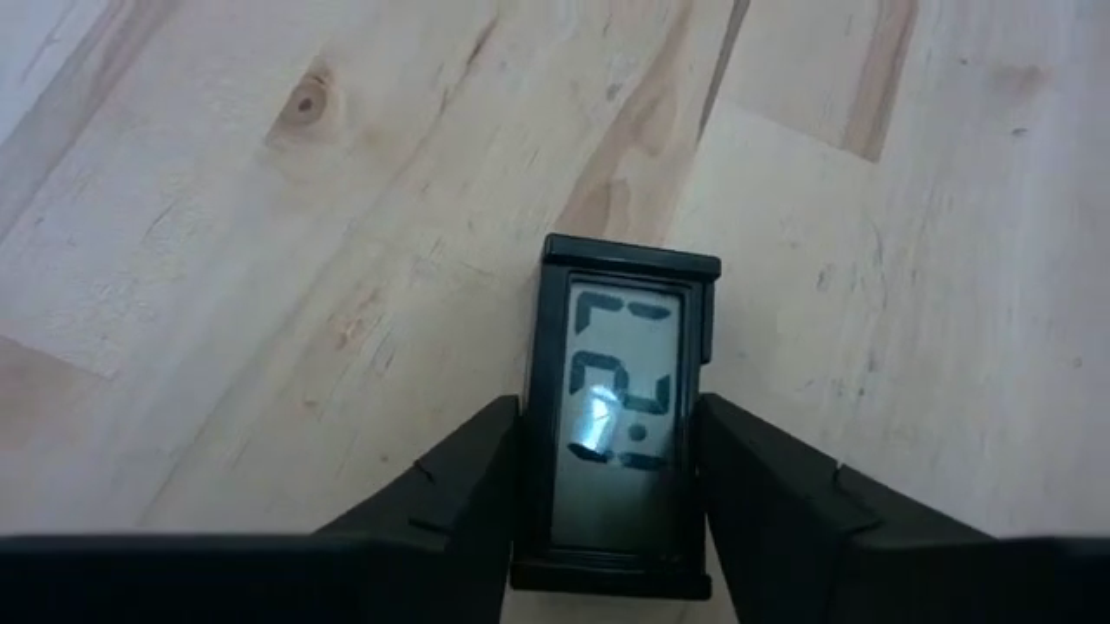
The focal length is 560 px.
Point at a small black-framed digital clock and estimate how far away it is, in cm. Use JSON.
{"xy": [623, 425], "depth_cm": 10.2}
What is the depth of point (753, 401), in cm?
11.9
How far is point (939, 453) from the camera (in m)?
0.121
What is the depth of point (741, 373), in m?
0.120
